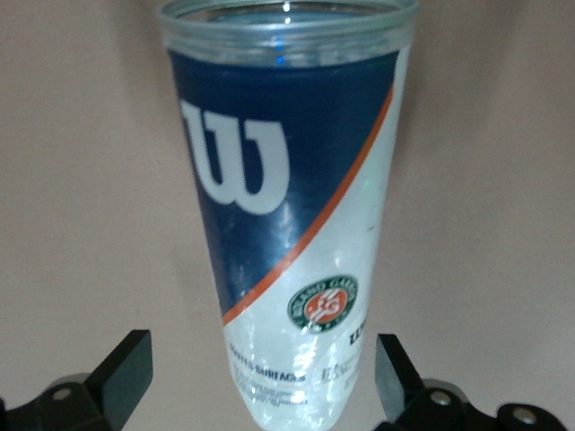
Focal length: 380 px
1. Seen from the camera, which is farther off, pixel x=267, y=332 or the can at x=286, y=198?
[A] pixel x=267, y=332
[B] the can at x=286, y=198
A
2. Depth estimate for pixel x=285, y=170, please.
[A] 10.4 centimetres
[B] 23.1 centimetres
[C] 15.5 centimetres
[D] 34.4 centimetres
A
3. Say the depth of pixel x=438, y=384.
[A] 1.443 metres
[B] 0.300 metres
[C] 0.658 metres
B
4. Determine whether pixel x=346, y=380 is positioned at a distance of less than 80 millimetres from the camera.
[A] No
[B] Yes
A
